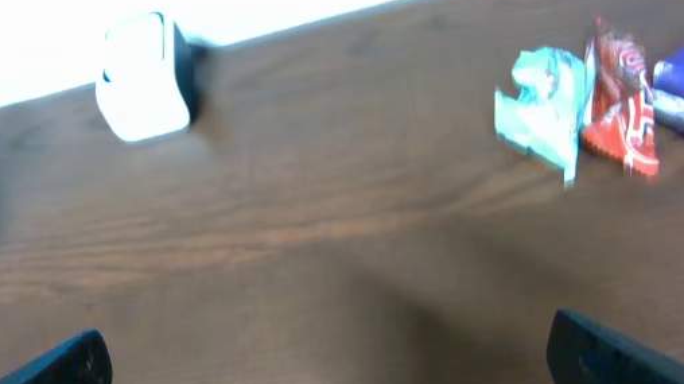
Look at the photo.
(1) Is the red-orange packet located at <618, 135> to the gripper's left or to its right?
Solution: To grasp the red-orange packet located at <618, 135>, the jaws have to slide right.
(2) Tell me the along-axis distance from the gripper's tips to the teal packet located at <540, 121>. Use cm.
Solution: In the gripper's forward direction, the gap from the tips to the teal packet located at <540, 121> measures 22.7 cm.
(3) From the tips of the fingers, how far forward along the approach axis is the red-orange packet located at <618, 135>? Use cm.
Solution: In the pointing direction, the distance still to close between the jaws and the red-orange packet located at <618, 135> is 20.7 cm.
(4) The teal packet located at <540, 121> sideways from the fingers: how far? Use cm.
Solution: The left-right offset of the teal packet located at <540, 121> with respect to the end effector is 15.4 cm right.
